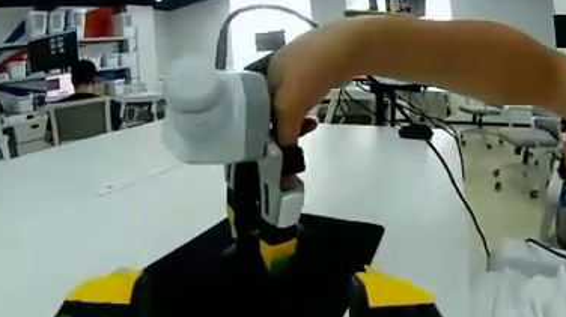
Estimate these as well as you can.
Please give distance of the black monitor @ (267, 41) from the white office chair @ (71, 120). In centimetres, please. 396 centimetres
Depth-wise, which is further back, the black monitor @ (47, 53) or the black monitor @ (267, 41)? the black monitor @ (267, 41)
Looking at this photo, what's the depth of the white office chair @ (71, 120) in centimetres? 191 centimetres
